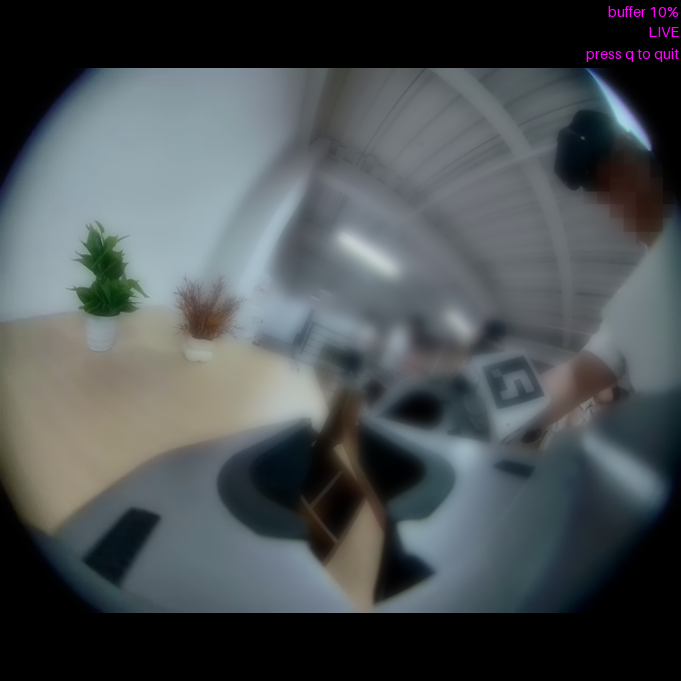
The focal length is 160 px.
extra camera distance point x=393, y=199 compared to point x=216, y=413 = 124 centimeters
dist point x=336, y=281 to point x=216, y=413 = 460 centimeters
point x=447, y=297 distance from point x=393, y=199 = 291 centimeters
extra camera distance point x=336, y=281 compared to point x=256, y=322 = 244 centimeters
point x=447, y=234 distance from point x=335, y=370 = 326 centimeters
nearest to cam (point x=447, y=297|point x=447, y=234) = point x=447, y=234
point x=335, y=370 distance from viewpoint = 358 centimeters
